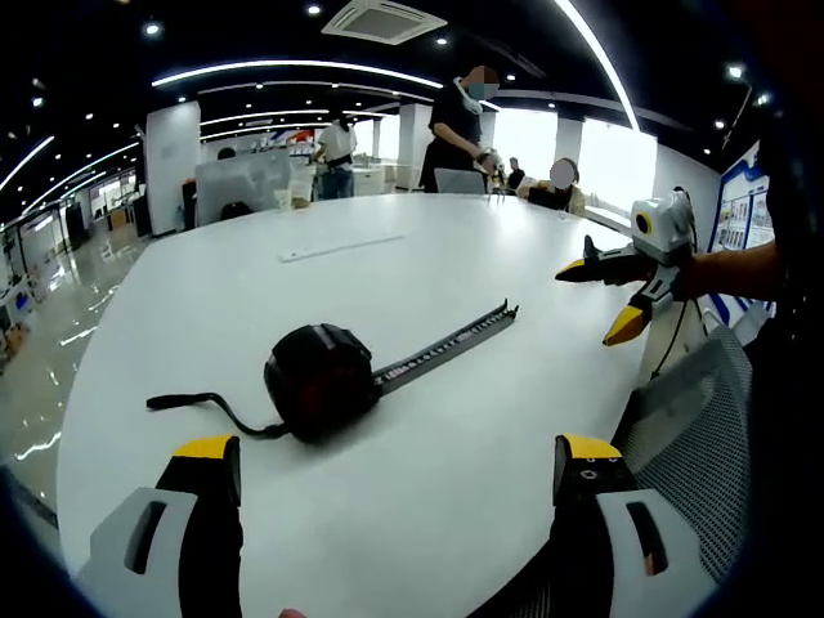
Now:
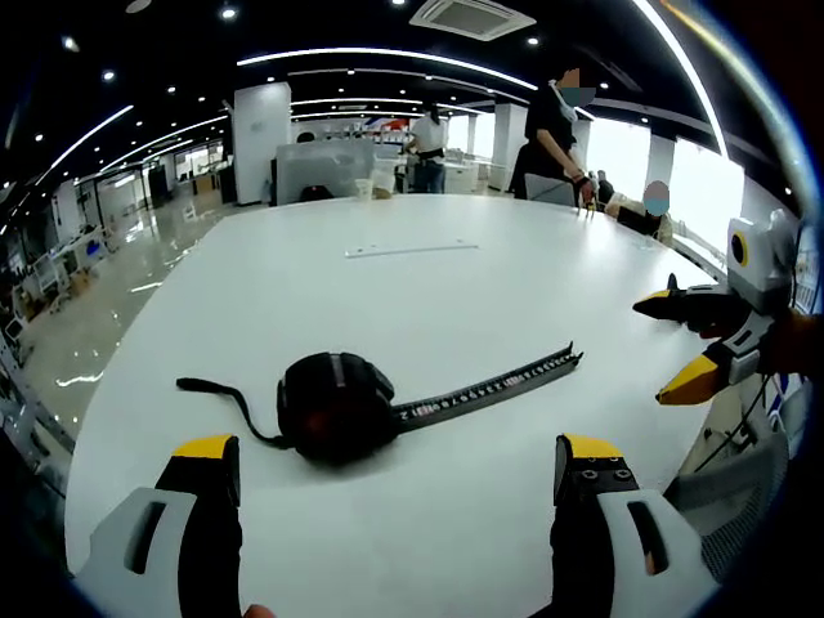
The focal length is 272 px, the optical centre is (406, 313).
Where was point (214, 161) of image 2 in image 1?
[126, 193]
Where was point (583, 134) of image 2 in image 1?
[489, 125]
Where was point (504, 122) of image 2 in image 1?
[408, 123]
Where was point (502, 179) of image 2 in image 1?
[409, 178]
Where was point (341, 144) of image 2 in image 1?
[258, 158]
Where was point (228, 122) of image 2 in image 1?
[140, 149]
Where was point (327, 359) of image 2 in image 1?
[311, 330]
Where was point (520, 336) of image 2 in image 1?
[459, 304]
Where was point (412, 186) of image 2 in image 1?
[322, 195]
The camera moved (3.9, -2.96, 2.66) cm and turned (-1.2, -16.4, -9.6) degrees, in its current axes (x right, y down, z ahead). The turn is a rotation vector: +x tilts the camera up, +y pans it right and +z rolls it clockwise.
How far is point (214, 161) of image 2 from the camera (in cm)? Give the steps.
Same point in image 1: (126, 193)
Lens distortion: too large to triangulate
Estimated depth ≈ 360.1 cm
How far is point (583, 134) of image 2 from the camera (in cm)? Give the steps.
Same point in image 1: (489, 125)
Lens distortion: too large to triangulate
Estimated depth ≈ 416.1 cm
